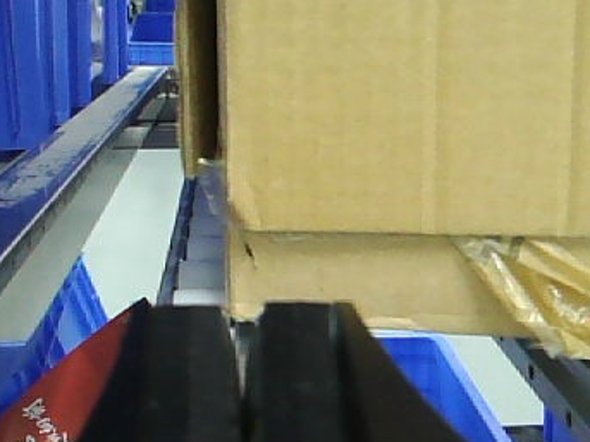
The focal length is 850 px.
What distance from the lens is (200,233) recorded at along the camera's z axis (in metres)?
0.41

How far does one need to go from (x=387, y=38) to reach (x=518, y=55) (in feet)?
0.13

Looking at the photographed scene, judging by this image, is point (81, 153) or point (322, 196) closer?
point (322, 196)

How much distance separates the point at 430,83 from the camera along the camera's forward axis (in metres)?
0.26

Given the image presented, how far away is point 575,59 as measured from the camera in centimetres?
26.1

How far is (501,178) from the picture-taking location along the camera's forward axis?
0.27 m

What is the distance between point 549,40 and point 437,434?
200 millimetres

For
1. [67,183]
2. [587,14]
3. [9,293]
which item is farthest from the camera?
[67,183]

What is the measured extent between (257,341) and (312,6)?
0.576ft

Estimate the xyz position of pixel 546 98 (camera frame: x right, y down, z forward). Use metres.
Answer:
(0.078, -0.038, 0.265)

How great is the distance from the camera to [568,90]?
10.38 inches

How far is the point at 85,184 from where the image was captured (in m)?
0.45

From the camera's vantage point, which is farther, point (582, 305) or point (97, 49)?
point (97, 49)

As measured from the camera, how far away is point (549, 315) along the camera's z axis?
0.29 meters

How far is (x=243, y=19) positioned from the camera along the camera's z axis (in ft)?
0.85

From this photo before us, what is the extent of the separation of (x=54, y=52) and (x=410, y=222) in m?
0.40

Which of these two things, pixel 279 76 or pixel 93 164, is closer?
pixel 279 76

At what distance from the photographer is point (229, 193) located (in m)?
0.27

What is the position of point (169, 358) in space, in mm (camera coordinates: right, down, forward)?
(-14, 15, 96)

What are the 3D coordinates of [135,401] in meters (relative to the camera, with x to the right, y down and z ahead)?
(-0.017, 0.019, 0.089)

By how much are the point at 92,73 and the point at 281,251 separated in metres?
0.50

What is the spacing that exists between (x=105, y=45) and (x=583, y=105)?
0.62 m

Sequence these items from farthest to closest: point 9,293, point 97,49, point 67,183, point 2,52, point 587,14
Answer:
point 97,49, point 2,52, point 67,183, point 9,293, point 587,14
